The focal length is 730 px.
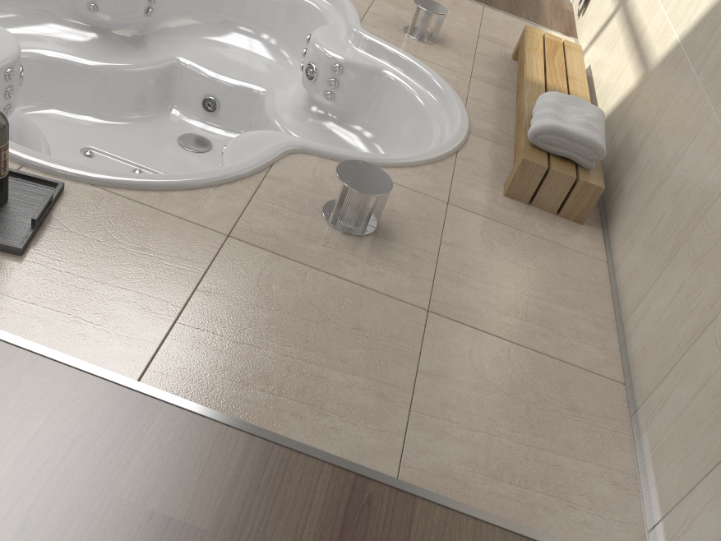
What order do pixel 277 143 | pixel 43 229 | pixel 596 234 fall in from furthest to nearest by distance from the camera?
pixel 596 234 → pixel 277 143 → pixel 43 229

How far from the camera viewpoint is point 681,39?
225cm

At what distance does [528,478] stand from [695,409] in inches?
13.8

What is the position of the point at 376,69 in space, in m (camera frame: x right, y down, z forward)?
(0.06, -0.78, 2.83)

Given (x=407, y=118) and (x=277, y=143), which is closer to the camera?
(x=277, y=143)

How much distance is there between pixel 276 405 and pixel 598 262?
1.16 m

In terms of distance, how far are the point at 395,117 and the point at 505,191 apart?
2.58 feet

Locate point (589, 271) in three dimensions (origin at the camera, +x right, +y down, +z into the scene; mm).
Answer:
(640, 3, 2059)

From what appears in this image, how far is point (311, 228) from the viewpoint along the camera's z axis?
71.5 inches

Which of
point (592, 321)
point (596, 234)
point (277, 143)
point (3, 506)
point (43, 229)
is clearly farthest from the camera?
point (596, 234)

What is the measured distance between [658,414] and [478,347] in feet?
1.31

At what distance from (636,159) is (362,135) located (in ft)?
3.70

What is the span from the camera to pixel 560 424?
5.11ft

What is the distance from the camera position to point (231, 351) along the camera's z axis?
4.69 ft

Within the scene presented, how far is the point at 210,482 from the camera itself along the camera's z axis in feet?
3.94

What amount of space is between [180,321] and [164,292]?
86mm

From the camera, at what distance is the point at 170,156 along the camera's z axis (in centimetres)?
299

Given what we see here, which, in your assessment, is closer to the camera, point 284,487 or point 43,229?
point 284,487

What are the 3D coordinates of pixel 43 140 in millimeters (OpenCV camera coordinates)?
(-1068, -439, 2416)

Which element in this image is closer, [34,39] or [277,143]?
[277,143]

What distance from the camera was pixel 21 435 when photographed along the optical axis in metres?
1.16

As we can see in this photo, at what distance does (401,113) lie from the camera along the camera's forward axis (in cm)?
283

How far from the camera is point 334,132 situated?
3.00 meters
